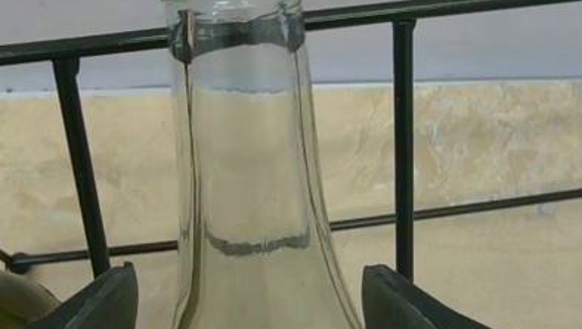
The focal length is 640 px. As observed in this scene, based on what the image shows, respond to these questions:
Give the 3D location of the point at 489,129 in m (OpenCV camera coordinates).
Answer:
(0.114, -0.021, 0.374)

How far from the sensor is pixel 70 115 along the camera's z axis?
0.511 ft

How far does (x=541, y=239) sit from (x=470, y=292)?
5.0cm

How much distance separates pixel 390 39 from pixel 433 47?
0.029 meters

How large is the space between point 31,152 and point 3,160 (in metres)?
0.016

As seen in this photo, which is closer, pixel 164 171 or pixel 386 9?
pixel 386 9

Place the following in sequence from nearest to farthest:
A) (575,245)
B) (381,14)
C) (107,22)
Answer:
(381,14) < (107,22) < (575,245)

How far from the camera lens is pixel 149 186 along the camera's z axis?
352mm

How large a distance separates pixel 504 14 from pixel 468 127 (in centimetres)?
6.7

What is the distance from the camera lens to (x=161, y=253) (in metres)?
0.341

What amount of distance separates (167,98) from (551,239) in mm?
227

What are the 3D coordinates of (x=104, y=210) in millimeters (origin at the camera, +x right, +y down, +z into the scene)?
(-102, 25, 347)

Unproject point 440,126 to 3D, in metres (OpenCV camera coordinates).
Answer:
(0.086, -0.023, 0.373)

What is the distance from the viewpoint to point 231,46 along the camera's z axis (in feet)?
0.405

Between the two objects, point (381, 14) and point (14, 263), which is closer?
point (381, 14)

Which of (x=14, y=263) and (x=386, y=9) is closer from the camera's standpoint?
(x=386, y=9)

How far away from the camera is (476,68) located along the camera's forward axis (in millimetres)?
383

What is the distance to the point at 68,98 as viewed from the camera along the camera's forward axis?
0.154m

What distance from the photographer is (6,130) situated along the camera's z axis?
0.360 meters

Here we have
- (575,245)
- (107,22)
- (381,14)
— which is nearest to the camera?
(381,14)

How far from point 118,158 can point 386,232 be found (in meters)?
0.153

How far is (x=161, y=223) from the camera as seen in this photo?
346mm

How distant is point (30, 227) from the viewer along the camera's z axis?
1.120ft
